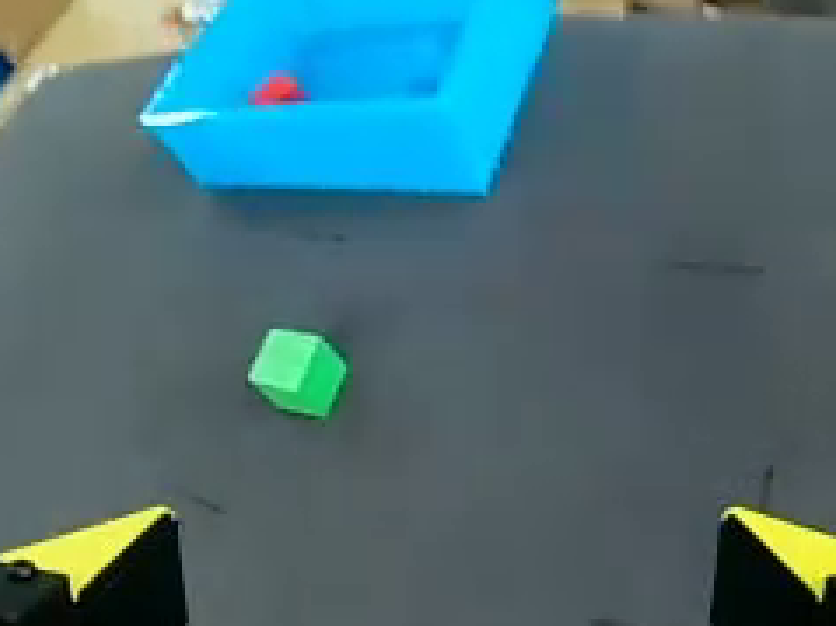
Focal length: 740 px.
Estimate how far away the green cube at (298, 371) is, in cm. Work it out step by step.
Actual size ≈ 4.4 cm
Edges: (257, 351), (341, 393)
Apparent size = sqrt((341 - 257)^2 + (393 - 351)^2) = 94 px
Depth = focal length * actual size / apparent size = 740 * 4.4 / 94 = 34.6 cm
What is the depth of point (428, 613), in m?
0.268
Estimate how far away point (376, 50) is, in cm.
50.1
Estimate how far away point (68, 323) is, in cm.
44.7
